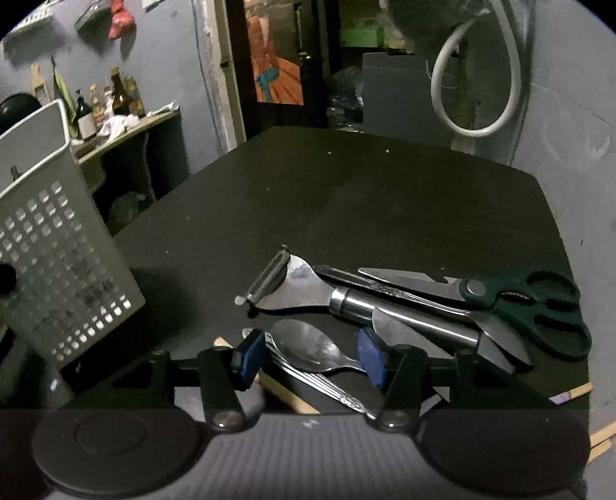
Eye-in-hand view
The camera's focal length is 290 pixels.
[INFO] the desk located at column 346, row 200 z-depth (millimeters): 285
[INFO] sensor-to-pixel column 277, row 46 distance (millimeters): 1251
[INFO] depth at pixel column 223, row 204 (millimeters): 303
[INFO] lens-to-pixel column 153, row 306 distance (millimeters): 203
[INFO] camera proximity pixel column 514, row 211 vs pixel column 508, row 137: pixel column 514, row 211
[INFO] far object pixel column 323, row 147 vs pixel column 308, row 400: pixel column 323, row 147
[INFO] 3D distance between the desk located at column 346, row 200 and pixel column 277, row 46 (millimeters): 1562
